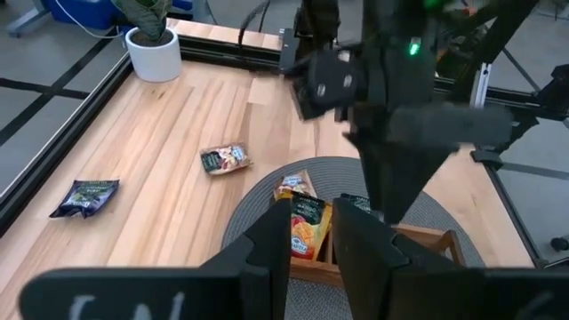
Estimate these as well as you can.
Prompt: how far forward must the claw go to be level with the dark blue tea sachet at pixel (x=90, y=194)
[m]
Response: Approx. 0.259m

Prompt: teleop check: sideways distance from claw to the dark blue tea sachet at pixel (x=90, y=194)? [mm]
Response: Left by 284mm

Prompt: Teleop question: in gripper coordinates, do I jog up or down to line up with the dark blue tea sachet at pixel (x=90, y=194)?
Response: Down

